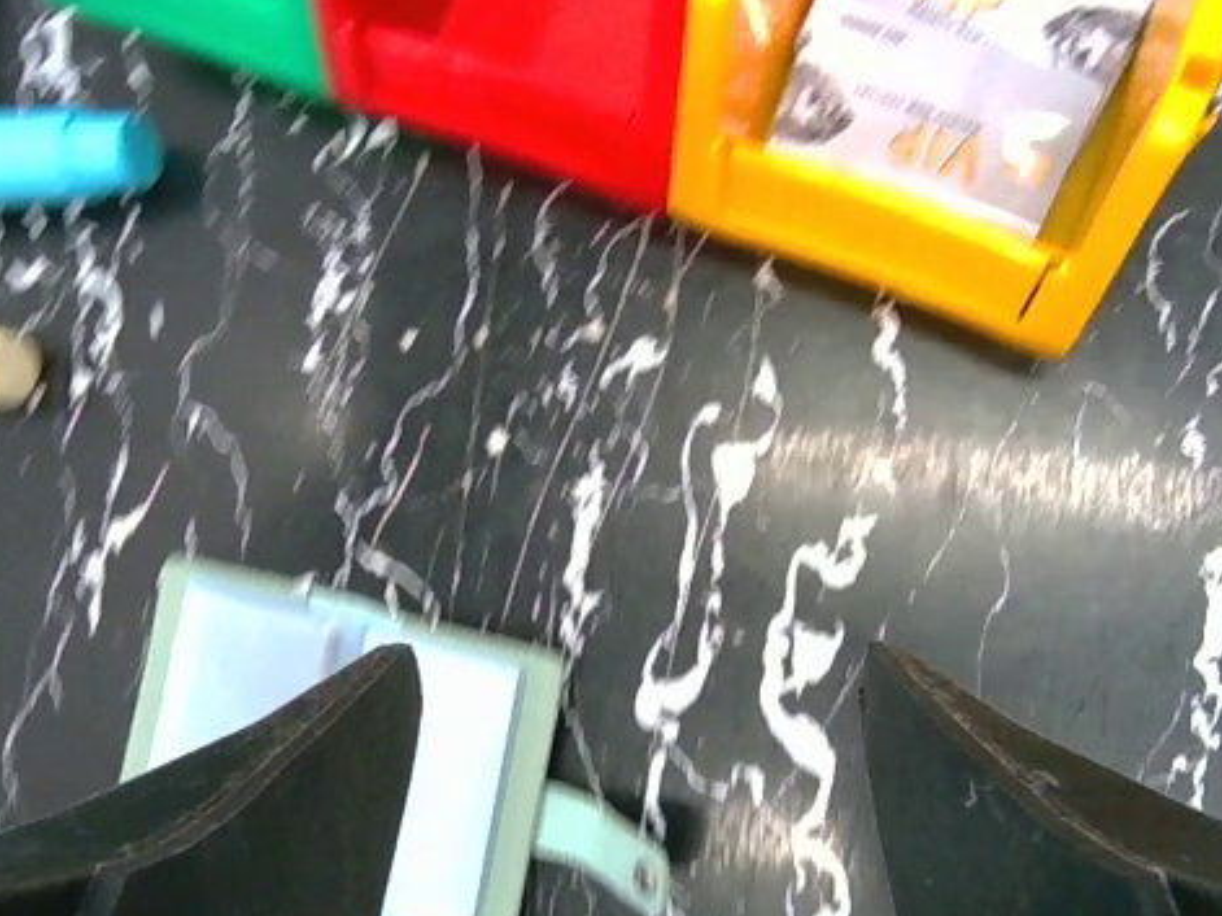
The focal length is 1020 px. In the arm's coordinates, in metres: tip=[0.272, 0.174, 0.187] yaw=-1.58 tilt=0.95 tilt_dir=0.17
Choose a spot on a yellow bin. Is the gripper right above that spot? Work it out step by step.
Yellow bin: pixel (1028, 294)
Where the gripper would land: (776, 637)
Gap right in the picture ≈ 0.072 m
Gap up in the picture ≈ 0.093 m
Picture right, in the arm's axes = (cos(yaw), sin(yaw)) = (cos(-1.58), sin(-1.58)) = (-0.009, -1.000)
Picture up, in the arm's axes = (-sin(yaw), cos(yaw)) = (1.000, -0.009)
Move = gap right × picture right + gap up × picture up = 0.072 × (-0.009, -1.000) + 0.093 × (1.000, -0.009) = (0.092, -0.073) m
Goal = tip + move = (0.272, 0.174) + (0.092, -0.073) = (0.364, 0.101) m
Length of the move = √(0.092² + (-0.073)²) = 0.117 m
Lined up (within 0.02 m)? 0.117 ≥ 0.02, so no
